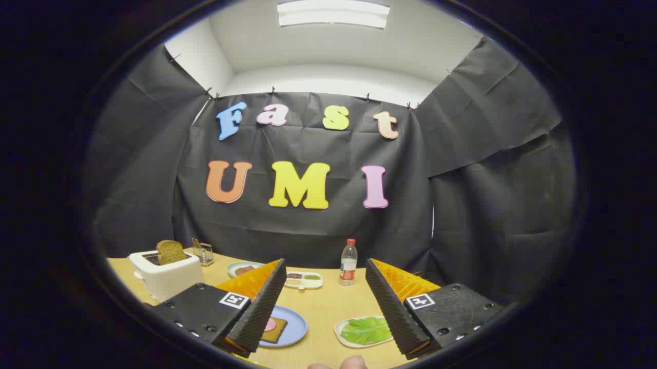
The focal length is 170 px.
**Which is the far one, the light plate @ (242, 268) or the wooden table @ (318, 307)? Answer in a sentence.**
It's the light plate.

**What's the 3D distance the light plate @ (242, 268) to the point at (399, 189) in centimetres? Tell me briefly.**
Straight line: 104.7 cm.

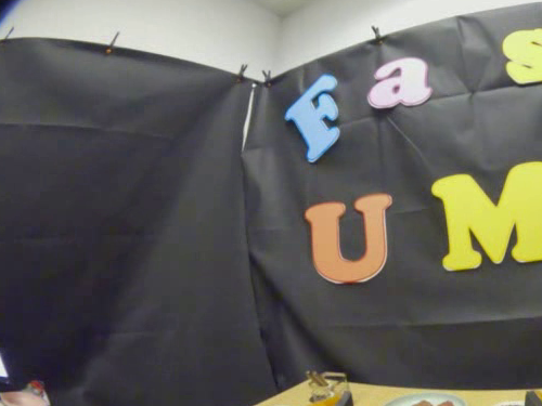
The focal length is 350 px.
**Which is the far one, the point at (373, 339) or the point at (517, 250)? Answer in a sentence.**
It's the point at (373, 339).

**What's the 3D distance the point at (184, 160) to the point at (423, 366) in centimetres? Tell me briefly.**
Straight line: 115.5 cm.

